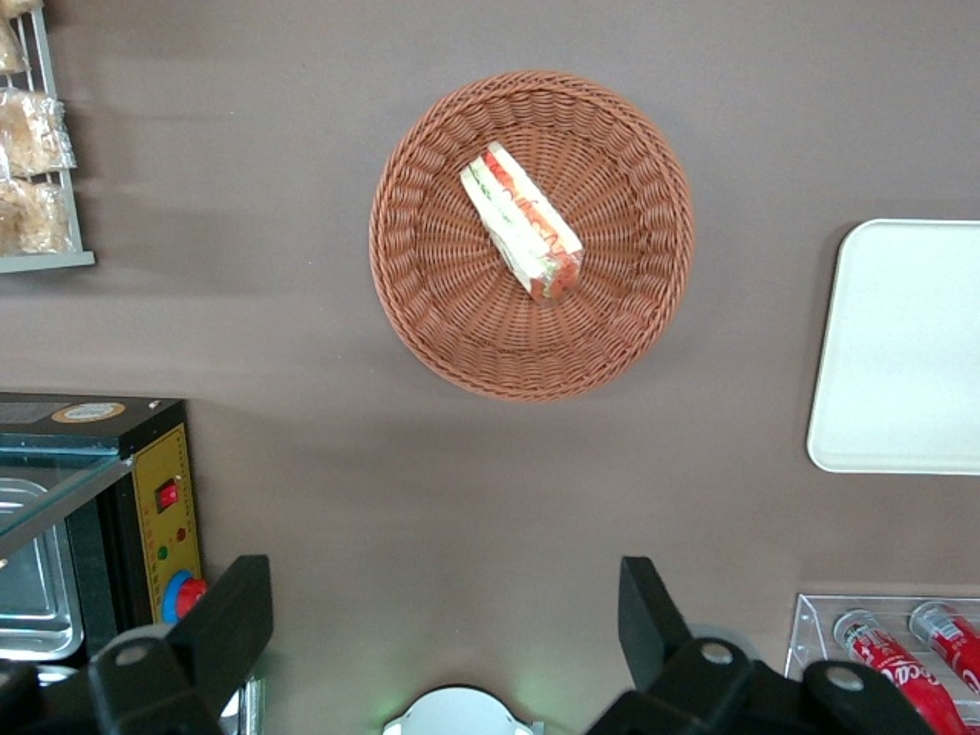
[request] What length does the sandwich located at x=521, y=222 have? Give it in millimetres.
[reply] around 147 millimetres
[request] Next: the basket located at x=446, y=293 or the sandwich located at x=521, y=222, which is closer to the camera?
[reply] the sandwich
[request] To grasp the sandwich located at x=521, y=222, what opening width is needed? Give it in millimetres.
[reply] around 56 millimetres
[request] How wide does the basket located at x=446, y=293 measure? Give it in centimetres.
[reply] around 29.1 centimetres
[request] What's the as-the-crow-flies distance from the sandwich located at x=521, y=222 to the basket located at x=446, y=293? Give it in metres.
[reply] around 0.130 metres
